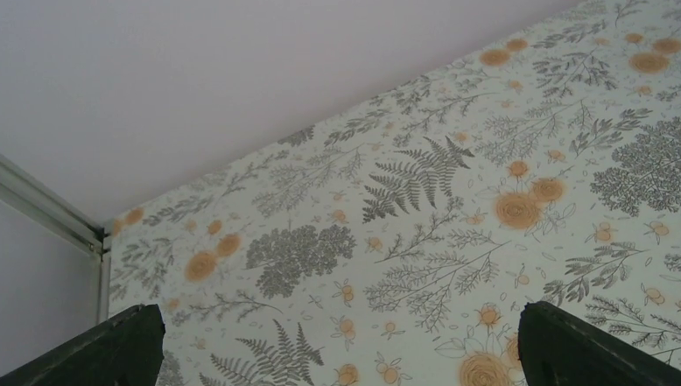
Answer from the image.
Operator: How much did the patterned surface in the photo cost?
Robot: The photo can't tell
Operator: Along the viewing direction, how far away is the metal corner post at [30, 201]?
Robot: 463mm.
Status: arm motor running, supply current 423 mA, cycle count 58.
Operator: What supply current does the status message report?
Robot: 423 mA
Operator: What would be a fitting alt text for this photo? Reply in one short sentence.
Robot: A pale surface printed with grey ferns and orange flowers meets a plain wall, with dark gripper fingers at the bottom.
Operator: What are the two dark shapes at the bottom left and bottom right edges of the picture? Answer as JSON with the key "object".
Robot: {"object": "gripper fingers"}
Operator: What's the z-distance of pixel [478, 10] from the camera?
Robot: 531mm.
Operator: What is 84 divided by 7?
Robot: 12
